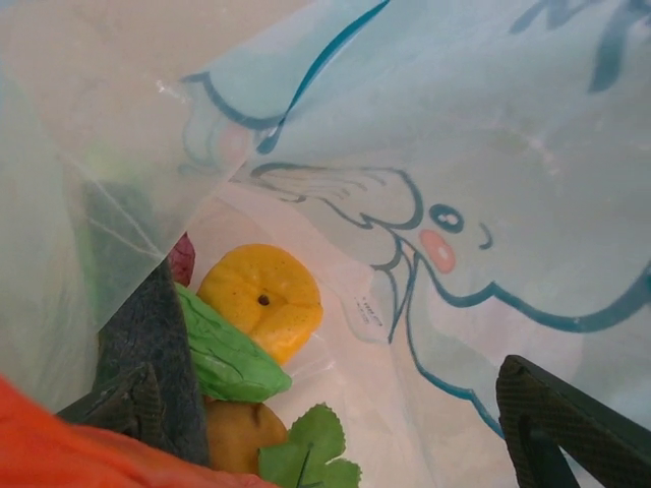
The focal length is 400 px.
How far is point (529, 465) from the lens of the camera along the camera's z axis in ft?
0.256

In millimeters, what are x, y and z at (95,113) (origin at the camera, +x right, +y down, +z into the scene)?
(-168, -95, 292)

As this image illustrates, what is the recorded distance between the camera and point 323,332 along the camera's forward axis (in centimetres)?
32.9

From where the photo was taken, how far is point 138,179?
0.894 ft

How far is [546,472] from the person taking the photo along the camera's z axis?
7.7 cm

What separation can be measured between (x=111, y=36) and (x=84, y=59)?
3.8cm

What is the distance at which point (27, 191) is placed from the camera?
0.816 ft

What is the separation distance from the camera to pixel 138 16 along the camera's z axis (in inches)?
13.75

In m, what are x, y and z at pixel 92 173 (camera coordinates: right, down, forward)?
(-0.159, -0.047, 0.273)

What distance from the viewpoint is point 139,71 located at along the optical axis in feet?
1.074

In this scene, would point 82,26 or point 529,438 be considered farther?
point 82,26

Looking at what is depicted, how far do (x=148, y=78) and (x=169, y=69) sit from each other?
2.4cm

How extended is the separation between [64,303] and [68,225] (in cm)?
5.4

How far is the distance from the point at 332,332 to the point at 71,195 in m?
0.218

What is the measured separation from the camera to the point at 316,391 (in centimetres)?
30.4

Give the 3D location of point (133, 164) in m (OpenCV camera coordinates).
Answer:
(-0.131, -0.054, 0.276)

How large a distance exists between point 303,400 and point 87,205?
0.204 metres

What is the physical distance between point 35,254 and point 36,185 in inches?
1.89

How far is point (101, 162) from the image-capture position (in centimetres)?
27.3
